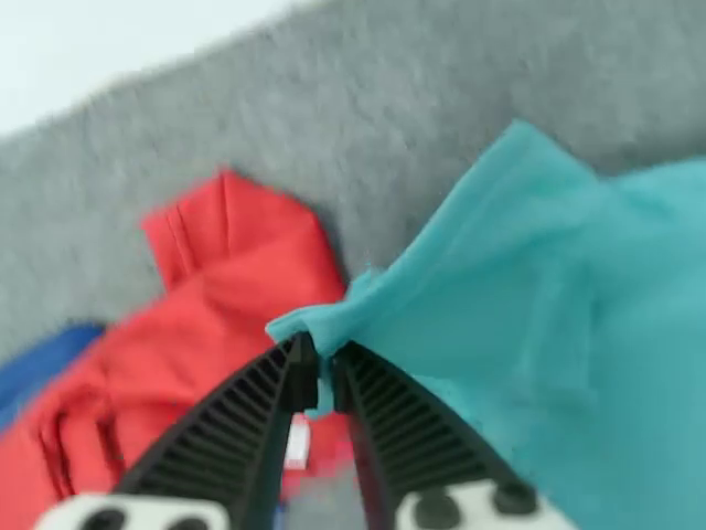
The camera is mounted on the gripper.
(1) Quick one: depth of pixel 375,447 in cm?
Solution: About 9.4 centimetres.
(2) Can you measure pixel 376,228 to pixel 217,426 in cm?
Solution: About 11.8 centimetres.
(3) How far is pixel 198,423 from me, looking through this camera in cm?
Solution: About 9.6 centimetres.
